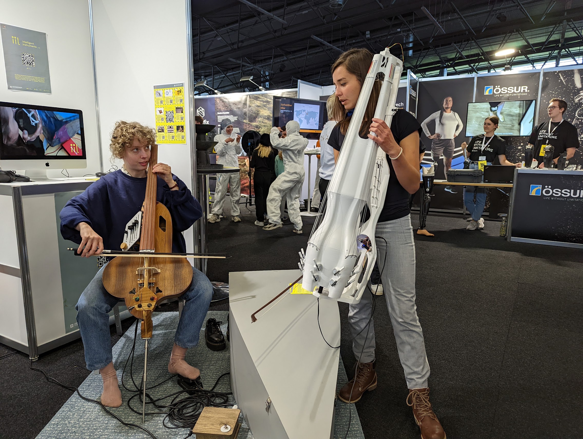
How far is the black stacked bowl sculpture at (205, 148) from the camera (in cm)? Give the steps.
Endpoints: (208, 124), (209, 169)
Actual size: about 32.7 cm
Size in the image = sqrt((209 - 208)^2 + (169 - 124)^2) = 45 px
Focal length: about 350 px
Depth = focal length * actual size / size in the image = 350 * 32.7 / 45 = 254.3 cm
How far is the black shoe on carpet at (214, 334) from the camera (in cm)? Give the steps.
Endpoints: (211, 318), (217, 350)
Actual size: about 18.8 cm
Size in the image = sqrt((217 - 211)^2 + (350 - 318)^2) = 33 px
Depth = focal length * actual size / size in the image = 350 * 18.8 / 33 = 199.4 cm
